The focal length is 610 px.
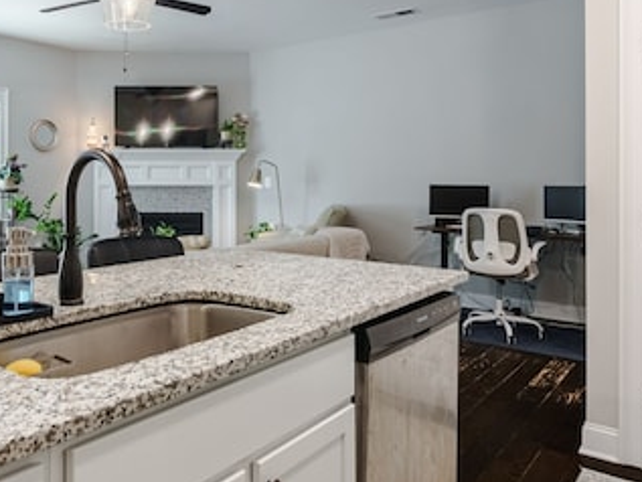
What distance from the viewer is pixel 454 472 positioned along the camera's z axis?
217 cm

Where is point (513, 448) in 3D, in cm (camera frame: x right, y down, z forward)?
(81, 90, 303)

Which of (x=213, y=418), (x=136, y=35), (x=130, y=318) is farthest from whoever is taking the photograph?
(x=136, y=35)

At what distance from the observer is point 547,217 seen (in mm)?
5459

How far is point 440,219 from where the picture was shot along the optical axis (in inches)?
231

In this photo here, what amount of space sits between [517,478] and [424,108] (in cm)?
405

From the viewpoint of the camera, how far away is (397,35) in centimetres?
614

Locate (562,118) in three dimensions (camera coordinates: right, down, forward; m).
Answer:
(1.94, -1.05, 5.47)

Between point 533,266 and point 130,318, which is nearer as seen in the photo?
point 130,318

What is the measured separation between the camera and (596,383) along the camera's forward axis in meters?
2.94

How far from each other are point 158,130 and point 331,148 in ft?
6.54

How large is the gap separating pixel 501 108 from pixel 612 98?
3.03 m

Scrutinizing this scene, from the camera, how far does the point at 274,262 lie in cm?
222

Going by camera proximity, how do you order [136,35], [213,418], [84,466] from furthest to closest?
[136,35]
[213,418]
[84,466]

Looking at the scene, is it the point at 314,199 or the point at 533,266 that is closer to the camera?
the point at 533,266

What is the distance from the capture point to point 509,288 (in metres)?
5.87

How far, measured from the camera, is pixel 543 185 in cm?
566

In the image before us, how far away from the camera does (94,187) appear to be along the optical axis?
6.79 meters

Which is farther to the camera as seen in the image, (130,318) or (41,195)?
(41,195)

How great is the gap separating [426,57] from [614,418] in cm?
401

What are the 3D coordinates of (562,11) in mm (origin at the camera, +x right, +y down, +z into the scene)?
(1943, -1930, 5356)

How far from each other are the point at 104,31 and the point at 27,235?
514cm

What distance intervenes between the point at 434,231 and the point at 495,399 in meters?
2.13
